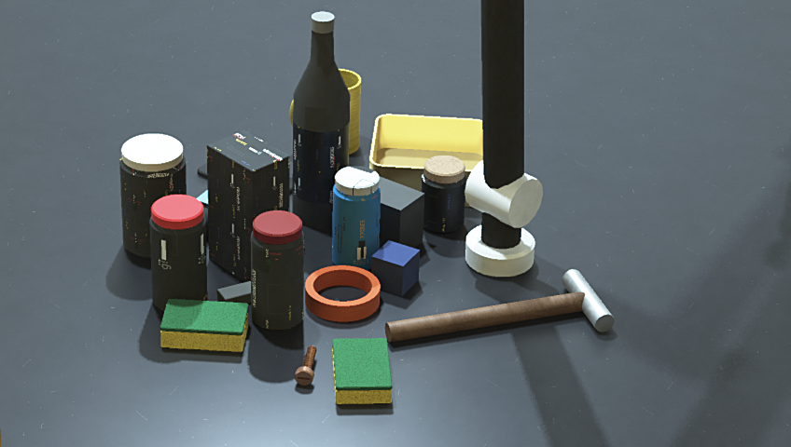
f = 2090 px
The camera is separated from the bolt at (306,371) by 2.52 m.
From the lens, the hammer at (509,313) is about 2.65 m away.
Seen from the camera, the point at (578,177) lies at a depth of 2.99 m.
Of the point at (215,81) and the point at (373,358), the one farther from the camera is the point at (215,81).
